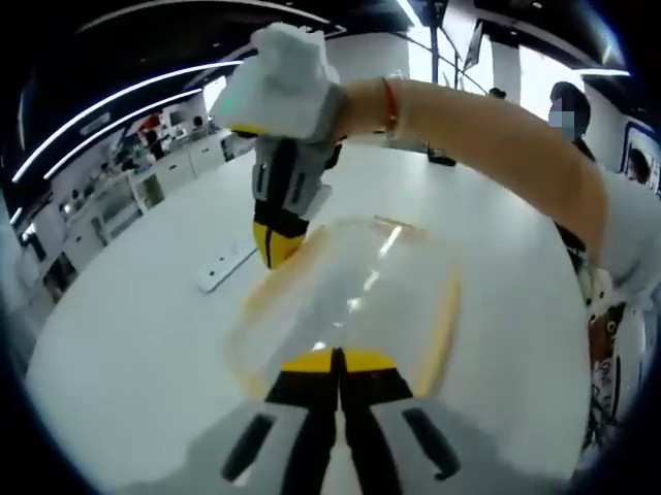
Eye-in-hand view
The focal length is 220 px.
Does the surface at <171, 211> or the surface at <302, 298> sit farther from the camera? surface at <171, 211>
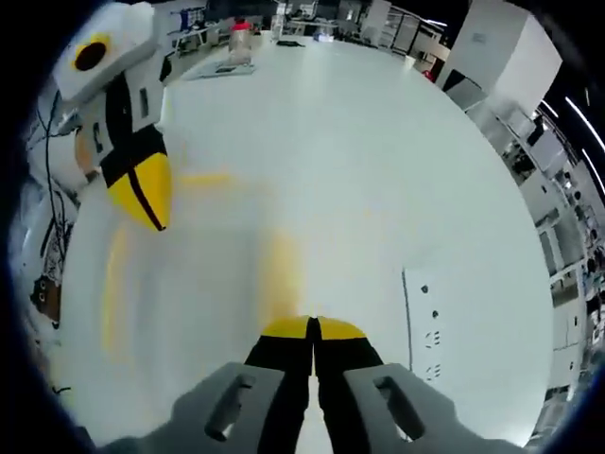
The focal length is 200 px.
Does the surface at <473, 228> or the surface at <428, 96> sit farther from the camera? surface at <428, 96>
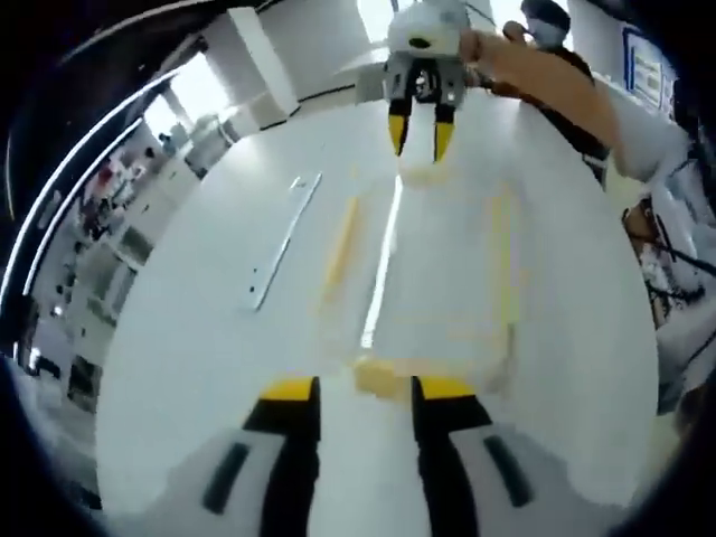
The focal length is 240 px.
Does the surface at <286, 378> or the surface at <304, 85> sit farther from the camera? surface at <304, 85>
